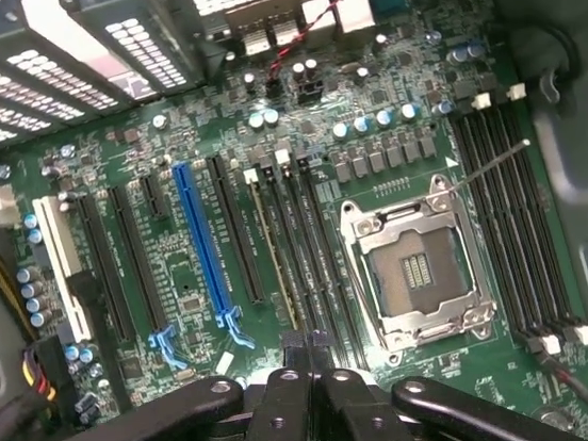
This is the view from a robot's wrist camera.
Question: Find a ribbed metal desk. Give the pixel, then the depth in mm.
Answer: I can't see the ribbed metal desk here.

Question: The motherboard at 265,222 — depth? A rough figure will do. Answer in a sentence.
Answer: The z-distance from the camera to the motherboard at 265,222 is 250 mm.

Question: Along the viewing direction, how far away is the open processor socket? A rough figure will do. Answer in a sentence.
Answer: Along the camera's viewing axis, the open processor socket is 252 mm out.

